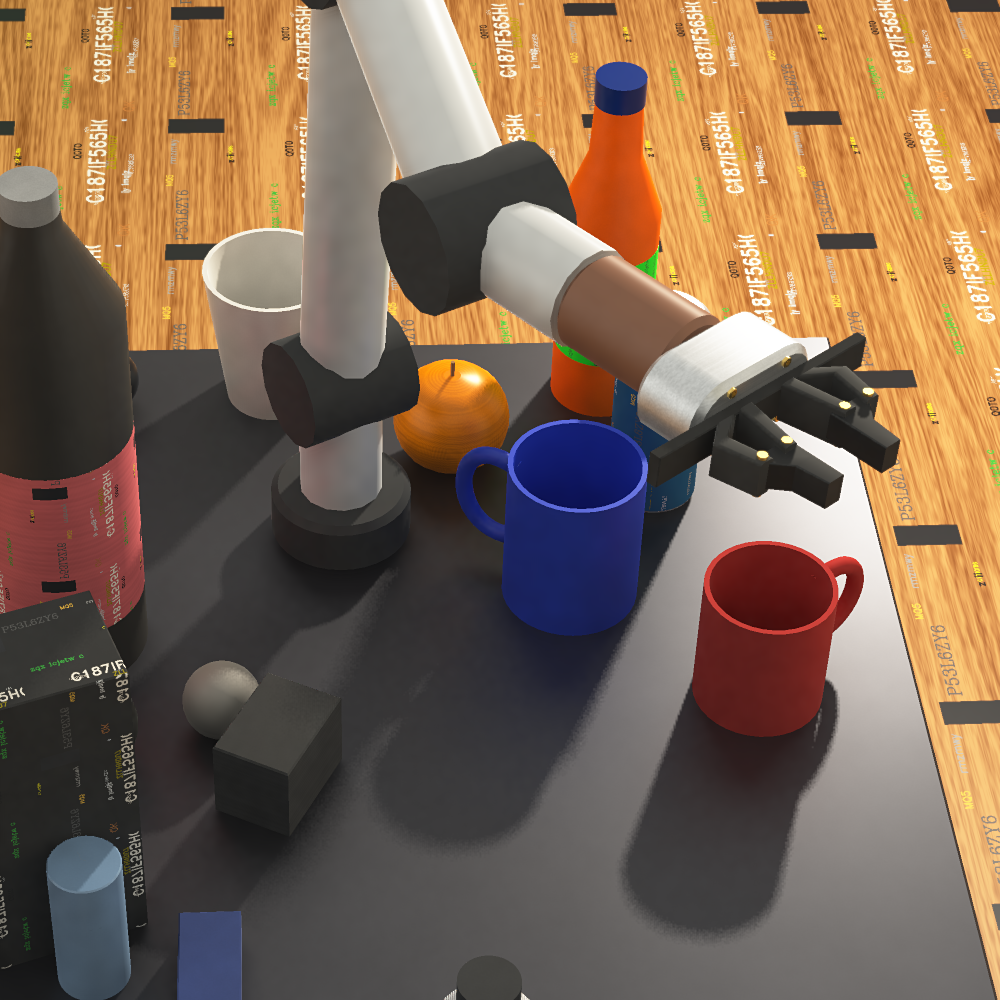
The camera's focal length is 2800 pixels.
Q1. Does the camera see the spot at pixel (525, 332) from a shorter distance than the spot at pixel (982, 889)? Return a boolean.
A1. False

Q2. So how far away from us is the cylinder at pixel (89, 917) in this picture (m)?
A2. 1.35m

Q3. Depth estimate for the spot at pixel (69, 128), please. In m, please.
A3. 3.03m

